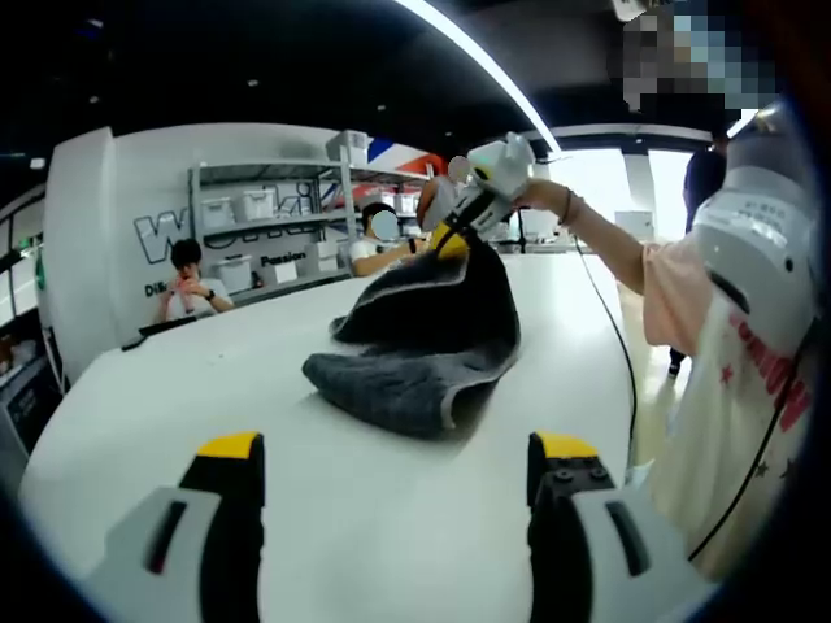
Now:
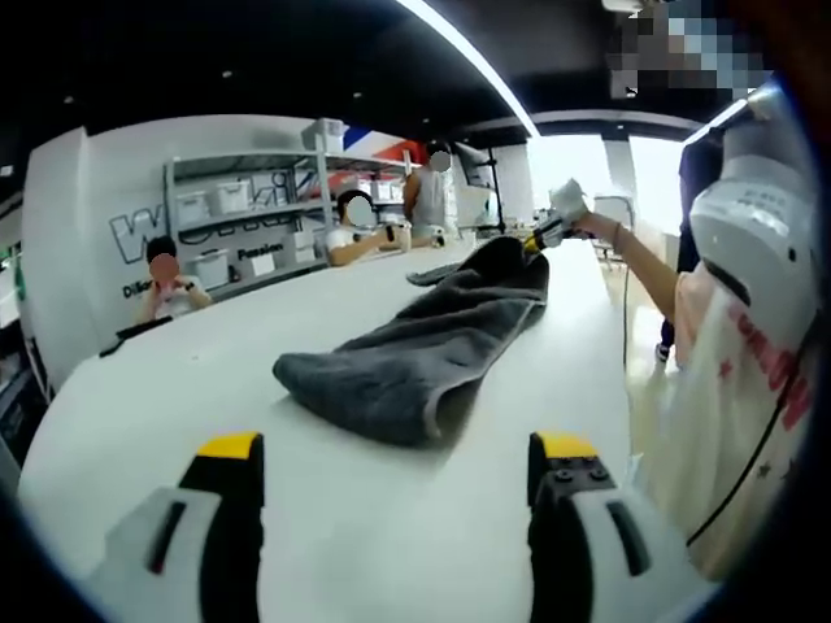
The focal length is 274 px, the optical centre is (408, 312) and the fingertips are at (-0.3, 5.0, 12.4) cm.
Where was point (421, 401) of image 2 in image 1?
[438, 397]
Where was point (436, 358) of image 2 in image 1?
[454, 362]
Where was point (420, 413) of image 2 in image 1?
[437, 408]
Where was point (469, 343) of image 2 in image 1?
[484, 349]
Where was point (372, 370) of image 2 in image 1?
[394, 370]
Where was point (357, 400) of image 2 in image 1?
[379, 396]
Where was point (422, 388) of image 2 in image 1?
[440, 386]
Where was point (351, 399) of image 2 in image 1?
[374, 395]
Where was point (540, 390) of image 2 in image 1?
[549, 391]
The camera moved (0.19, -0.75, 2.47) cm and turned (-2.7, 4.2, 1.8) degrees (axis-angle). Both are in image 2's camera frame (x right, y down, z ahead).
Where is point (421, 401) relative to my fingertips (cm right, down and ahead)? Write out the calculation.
Match in image 1: (438, 397)
Lens distortion: small
Without the rotation = (438, 397) rotated by (2.7, -4.2, -1.8) degrees = (420, 382)
Disparity in y = 382 - 401 = -19 px
Pixels from centre = 382 - 312 = 70 px
Depth = (focal length × move down - pixels from centre × move ahead) / disparity = (274 × (-0.75) - 70 × 2.47) / (-19) = (-205.5 - 172.9) / (-19) = -378.4 / (-19) = 19.9 cm
Right of the camera ≈ 1.0 cm
Down from the camera ≈ 6.8 cm
From the fingertips = (right, down, depth) - fingertips = (1.0, 6.8, 19.9) - (-0.3, 5.0, 12.4) = (1.3, 1.8, 7.5) cm
Between the fingers? no
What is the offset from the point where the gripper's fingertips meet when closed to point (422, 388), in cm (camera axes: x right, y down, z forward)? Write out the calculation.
Match in image 1: (440, 386)
Lens distortion: small
Without the rotation = (440, 386) rotated by (2.7, -4.2, -1.8) degrees = (422, 371)
Disparity in y = 371 - 388 = -17 px
Pixels from centre = 371 - 312 = 59 px
Depth = (focal length × move down - pixels from centre × move ahead) / disparity = (274 × (-0.75) - 59 × 2.47) / (-17) = (-205.5 - 145.73) / (-17) = -351.23 / (-17) = 20.7 cm
Right of the camera ≈ 1.1 cm
Down from the camera ≈ 5.9 cm
From the fingertips = (right, down, depth) - fingertips = (1.1, 5.9, 20.7) - (-0.3, 5.0, 12.4) = (1.4, 0.9, 8.3) cm
Between the fingers? no
